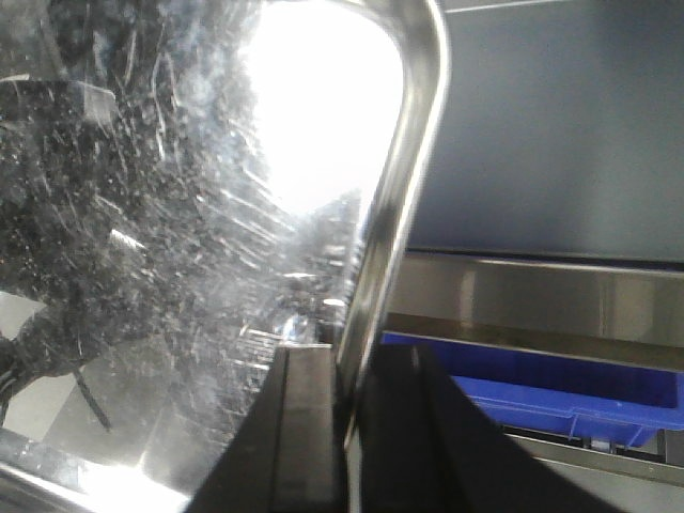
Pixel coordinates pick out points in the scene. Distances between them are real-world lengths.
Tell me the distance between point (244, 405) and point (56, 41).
4.9 inches
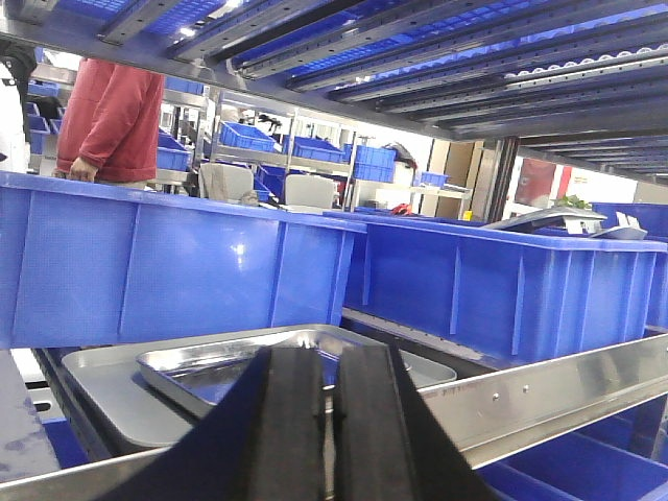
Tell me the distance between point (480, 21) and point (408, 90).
8.3 inches
